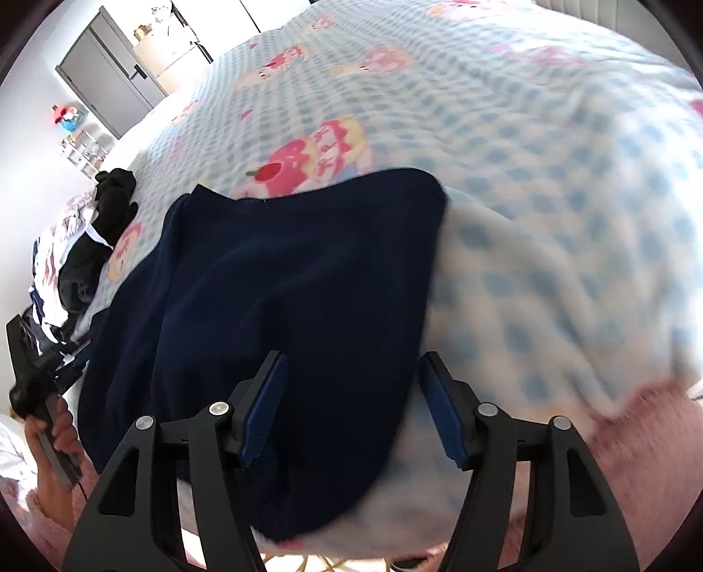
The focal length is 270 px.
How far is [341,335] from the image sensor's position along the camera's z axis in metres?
0.134

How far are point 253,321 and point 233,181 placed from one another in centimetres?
21.6

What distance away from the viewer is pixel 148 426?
0.061 metres

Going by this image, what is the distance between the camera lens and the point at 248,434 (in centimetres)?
7.0

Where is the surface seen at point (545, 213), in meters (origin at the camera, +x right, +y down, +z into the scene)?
(0.116, -0.045, 0.127)

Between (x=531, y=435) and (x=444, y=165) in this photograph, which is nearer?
(x=531, y=435)

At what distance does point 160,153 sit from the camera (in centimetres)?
52.6

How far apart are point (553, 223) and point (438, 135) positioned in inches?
5.47

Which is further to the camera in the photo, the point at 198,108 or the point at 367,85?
the point at 198,108

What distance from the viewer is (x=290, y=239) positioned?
6.85 inches

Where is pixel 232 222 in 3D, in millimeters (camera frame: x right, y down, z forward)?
(-98, -56, 209)

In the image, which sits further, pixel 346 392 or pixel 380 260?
pixel 380 260

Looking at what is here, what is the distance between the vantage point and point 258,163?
0.284 m

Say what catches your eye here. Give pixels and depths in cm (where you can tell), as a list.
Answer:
- blue-and-white checked bedspread (549, 185): 13.3 cm
- navy blue garment (285, 298): 14.7 cm
- pink fluffy cover (650, 440)

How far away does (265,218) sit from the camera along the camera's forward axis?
195 millimetres

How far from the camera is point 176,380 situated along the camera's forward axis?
142 millimetres

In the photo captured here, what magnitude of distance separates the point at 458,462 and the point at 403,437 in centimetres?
5.3

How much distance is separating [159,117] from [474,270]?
3.977 feet
